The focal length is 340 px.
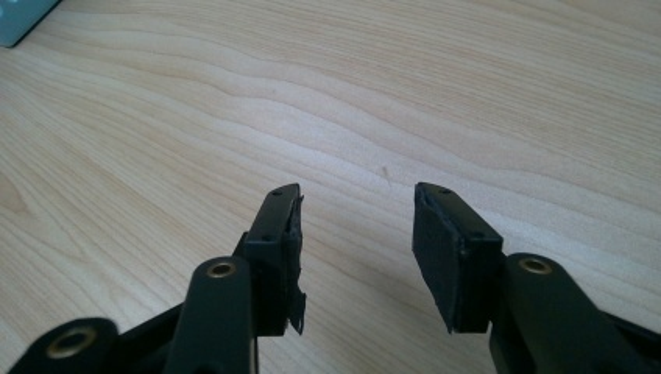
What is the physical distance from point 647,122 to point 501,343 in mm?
137

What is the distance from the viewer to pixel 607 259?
12.2 cm

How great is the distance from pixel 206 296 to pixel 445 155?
120mm

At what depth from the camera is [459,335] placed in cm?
11.9

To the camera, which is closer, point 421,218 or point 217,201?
point 421,218

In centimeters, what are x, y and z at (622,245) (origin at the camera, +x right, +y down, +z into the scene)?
(10.7, 2.2, 12.3)

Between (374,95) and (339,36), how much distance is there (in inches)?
1.87

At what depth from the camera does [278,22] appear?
20.3 centimetres

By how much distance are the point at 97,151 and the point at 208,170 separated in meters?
0.07

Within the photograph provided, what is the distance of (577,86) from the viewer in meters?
0.15

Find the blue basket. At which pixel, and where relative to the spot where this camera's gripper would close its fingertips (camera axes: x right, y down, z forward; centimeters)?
(19, 19), offset (-22.1, -12.1, 11.9)

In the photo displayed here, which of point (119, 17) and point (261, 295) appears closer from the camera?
point (261, 295)

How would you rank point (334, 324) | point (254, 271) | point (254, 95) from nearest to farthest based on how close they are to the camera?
point (254, 271)
point (334, 324)
point (254, 95)

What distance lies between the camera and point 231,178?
16.2cm

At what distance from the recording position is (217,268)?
0.07 metres

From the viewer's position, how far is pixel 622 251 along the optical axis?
0.12 meters

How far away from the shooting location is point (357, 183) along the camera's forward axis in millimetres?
150

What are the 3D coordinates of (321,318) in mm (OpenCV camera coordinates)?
(-3, 50, 129)
